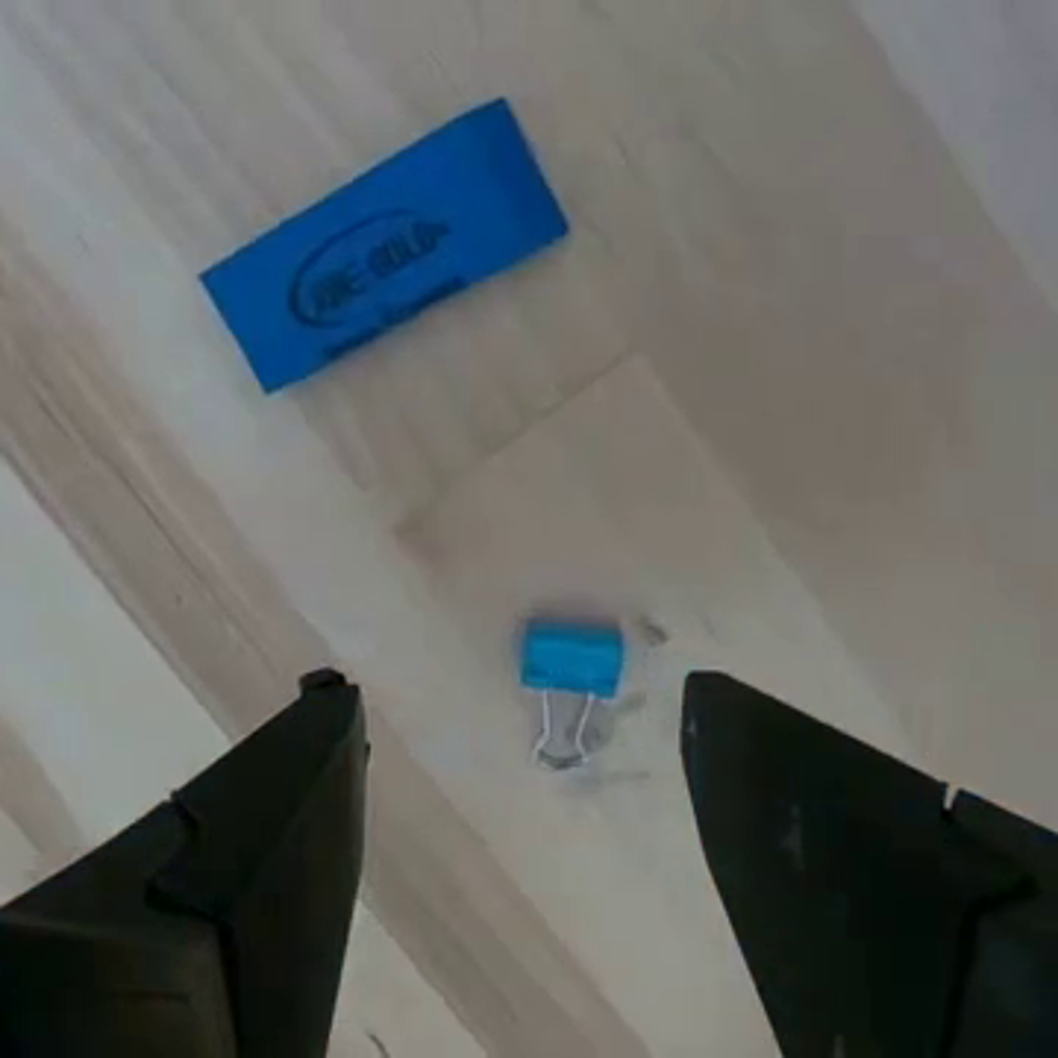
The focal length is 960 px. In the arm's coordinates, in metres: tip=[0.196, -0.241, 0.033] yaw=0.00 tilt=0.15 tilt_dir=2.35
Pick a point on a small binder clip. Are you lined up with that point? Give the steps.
Small binder clip: at (571, 662)
Where the gripper would land: (525, 599)
Gap right in the picture ≈ 0.008 m
Gap up in the picture ≈ -0.010 m
Picture right, in the arm's axes = (cos(yaw), sin(yaw)) = (cos(0.00), sin(0.00)) = (1.000, 0.000)
Picture up, in the arm's axes = (-sin(yaw), cos(yaw)) = (0.000, 1.000)
Move = gap right × picture right + gap up × picture up = 0.008 × (1.000, 0.000) + (-0.010) × (0.000, 1.000) = (0.008, -0.010) m
Goal = tip + move = (0.196, -0.241) + (0.008, -0.010) = (0.204, -0.251) m
Length of the move = √(0.008² + (-0.010)²) = 0.013 m
Lined up (within 0.02 m)? 0.013 < 0.02, so yes
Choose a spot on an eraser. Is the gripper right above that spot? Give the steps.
Eraser: at (383, 242)
Where the gripper would land: (525, 599)
Gap right in the picture ≈ -0.020 m
Gap up in the picture ≈ 0.053 m
Picture right, in the arm's axes = (cos(yaw), sin(yaw)) = (cos(0.00), sin(0.00)) = (1.000, 0.000)
Picture up, in the arm's axes = (-sin(yaw), cos(yaw)) = (0.000, 1.000)
Move = gap right × picture right + gap up × picture up = -0.020 × (1.000, 0.000) + 0.053 × (0.000, 1.000) = (-0.020, 0.053) m
Goal = tip + move = (0.196, -0.241) + (-0.020, 0.053) = (0.176, -0.188) m
Length of the move = √((-0.020)² + 0.053²) = 0.057 m
Lined up (within 0.02 m)? 0.057 ≥ 0.02, so no
